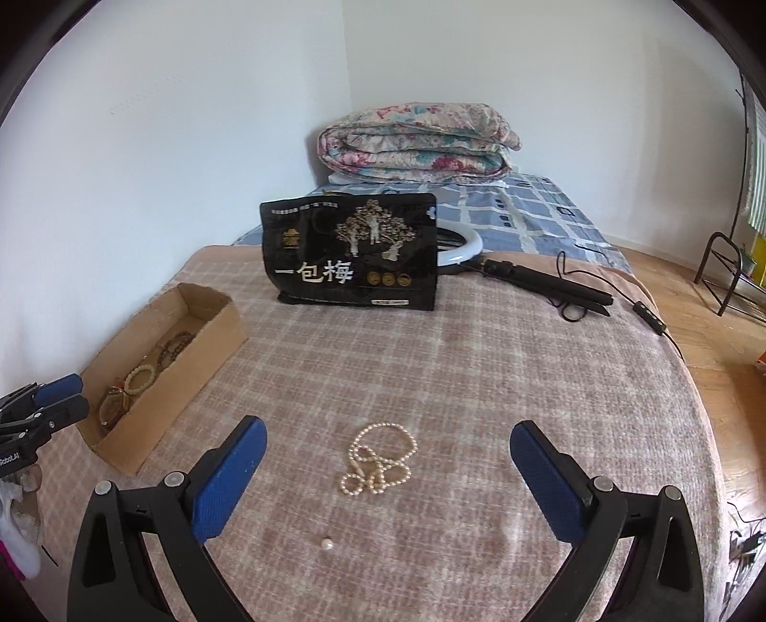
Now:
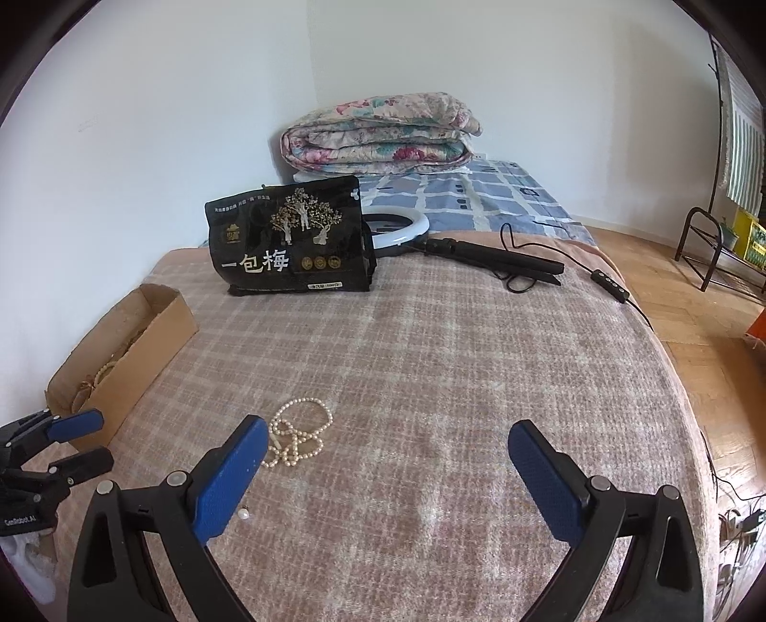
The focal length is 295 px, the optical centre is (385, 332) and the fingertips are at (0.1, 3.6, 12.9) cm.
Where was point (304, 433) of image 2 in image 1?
[389, 460]
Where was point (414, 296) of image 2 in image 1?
[480, 320]
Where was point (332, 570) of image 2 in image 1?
[424, 592]
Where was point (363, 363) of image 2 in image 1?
[441, 388]
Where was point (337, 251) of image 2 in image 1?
[408, 269]
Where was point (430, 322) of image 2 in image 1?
[498, 348]
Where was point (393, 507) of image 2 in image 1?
[481, 530]
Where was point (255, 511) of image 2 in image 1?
[340, 540]
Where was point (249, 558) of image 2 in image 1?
[333, 588]
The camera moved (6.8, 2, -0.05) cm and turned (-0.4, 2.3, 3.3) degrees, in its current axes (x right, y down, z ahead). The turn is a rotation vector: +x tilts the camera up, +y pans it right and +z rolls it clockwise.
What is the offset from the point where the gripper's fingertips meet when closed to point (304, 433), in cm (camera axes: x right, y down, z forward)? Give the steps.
Same point in image 1: (389, 460)
Lens distortion: too large to triangulate
Estimated depth ≈ 22.9 cm
Right of the camera ≈ -6.8 cm
Down from the camera ≈ 8.3 cm
From the fingertips = (right, down, depth) - fingertips = (-6.8, 8.3, 22.9) - (0.1, 3.6, 12.9) = (-6.9, 4.7, 10.0) cm
Between the fingers? no
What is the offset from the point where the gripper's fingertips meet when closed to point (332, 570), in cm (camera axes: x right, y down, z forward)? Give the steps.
Same point in image 1: (424, 592)
Lens distortion: too large to triangulate
Estimated depth ≈ 14.8 cm
Right of the camera ≈ -3.6 cm
Down from the camera ≈ 16.0 cm
From the fingertips = (right, down, depth) - fingertips = (-3.6, 16.0, 14.8) - (0.1, 3.6, 12.9) = (-3.7, 12.4, 1.9) cm
Between the fingers? no
